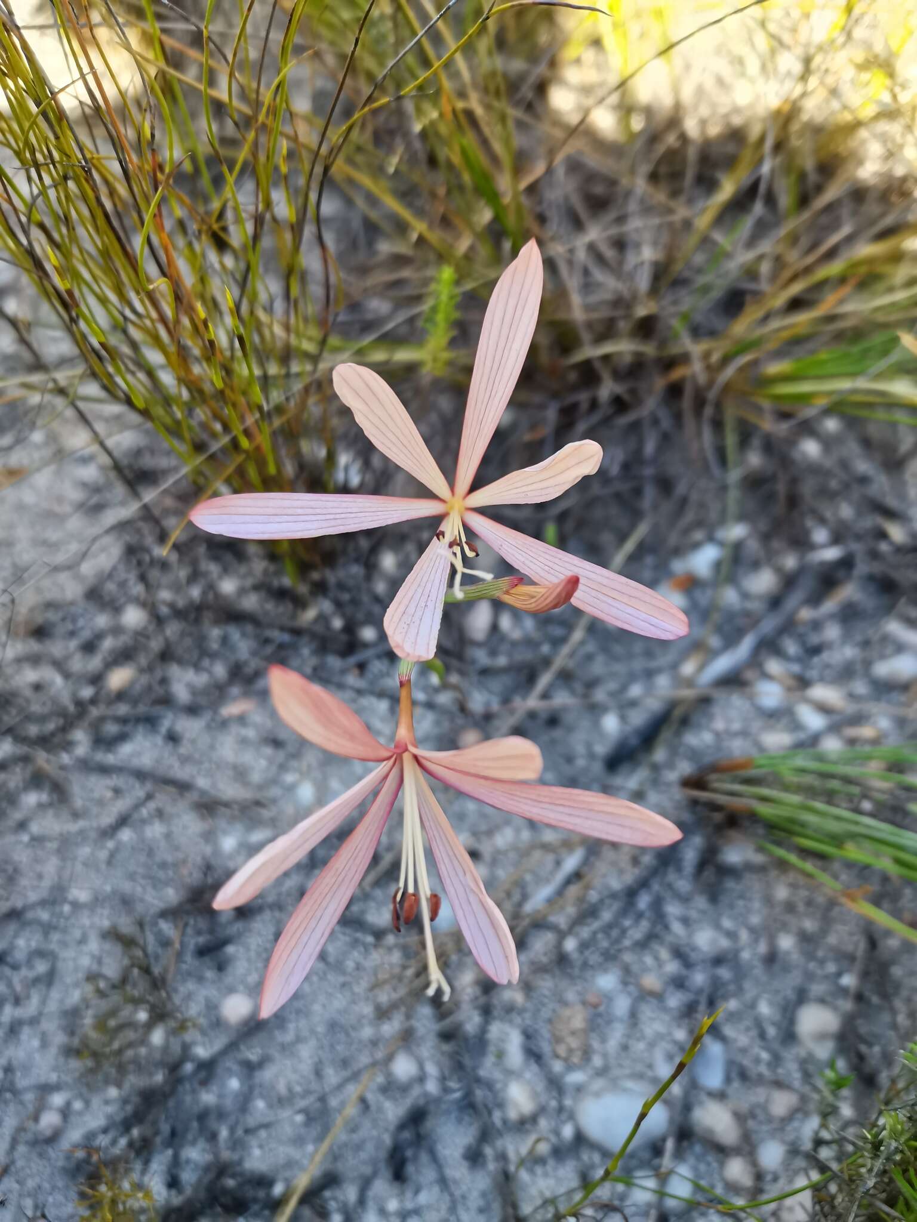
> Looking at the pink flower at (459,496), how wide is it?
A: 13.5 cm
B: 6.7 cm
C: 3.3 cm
B: 6.7 cm
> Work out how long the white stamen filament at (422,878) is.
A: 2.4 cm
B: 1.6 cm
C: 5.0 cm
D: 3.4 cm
D: 3.4 cm
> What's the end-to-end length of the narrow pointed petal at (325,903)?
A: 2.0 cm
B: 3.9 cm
B: 3.9 cm
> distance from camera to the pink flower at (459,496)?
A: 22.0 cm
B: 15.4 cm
B: 15.4 cm
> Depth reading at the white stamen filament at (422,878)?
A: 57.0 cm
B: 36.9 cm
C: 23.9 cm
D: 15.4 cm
D: 15.4 cm
